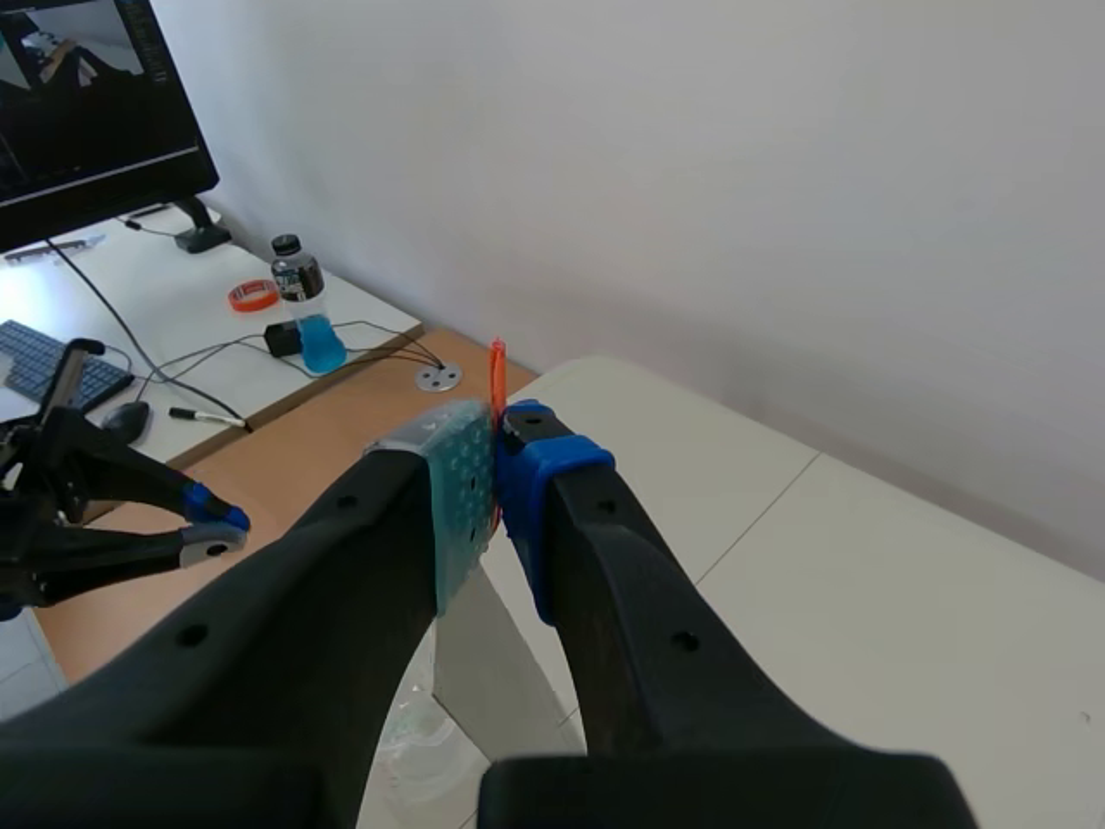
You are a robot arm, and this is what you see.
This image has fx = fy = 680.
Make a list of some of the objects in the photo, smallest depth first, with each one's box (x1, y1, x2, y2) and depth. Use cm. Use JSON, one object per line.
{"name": "plastic bottle", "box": [271, 235, 347, 373], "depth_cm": 100.8}
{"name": "black computer mouse", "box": [102, 401, 150, 444], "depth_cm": 101.1}
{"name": "black computer monitor", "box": [0, 0, 218, 252], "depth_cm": 115.9}
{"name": "black keyboard", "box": [0, 321, 135, 413], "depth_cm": 118.3}
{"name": "orange tape roll", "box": [228, 280, 280, 313], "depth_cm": 130.7}

